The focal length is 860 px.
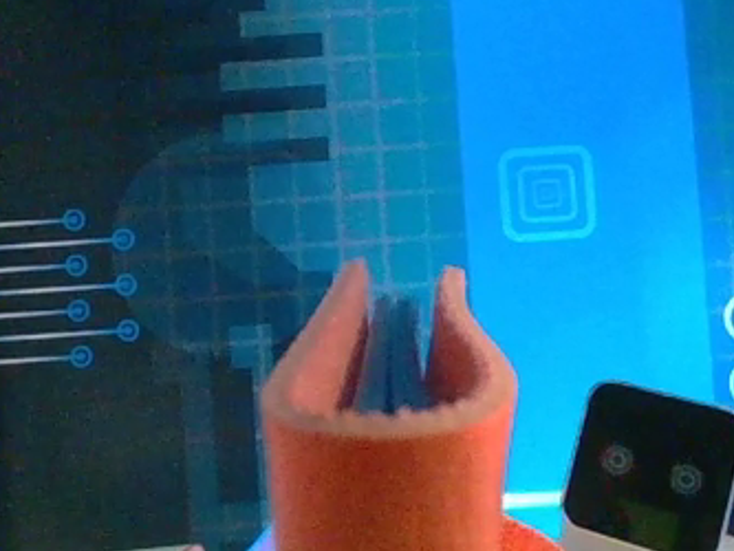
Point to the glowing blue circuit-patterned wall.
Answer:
[552,84]

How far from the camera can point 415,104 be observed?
705 mm

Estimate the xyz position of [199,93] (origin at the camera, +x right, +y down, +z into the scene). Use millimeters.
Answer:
(-137, -149, 708)

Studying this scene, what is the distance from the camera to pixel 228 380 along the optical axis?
69.7 centimetres

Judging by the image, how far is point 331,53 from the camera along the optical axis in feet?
2.322

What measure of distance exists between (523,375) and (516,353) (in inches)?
0.73

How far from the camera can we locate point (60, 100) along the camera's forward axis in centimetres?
70.9

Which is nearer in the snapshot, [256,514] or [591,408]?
[591,408]

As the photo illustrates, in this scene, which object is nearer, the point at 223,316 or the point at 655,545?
the point at 655,545

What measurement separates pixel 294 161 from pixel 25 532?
370mm

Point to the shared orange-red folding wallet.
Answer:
[386, 503]

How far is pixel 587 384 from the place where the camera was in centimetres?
69.4

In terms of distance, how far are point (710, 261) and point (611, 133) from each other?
0.434 feet

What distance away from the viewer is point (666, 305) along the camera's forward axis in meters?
0.696

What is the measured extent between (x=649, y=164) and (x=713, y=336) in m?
0.150

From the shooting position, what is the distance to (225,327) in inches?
27.53

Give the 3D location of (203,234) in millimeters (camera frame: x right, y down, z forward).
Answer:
(-133, -33, 703)

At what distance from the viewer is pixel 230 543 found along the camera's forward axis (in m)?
0.691
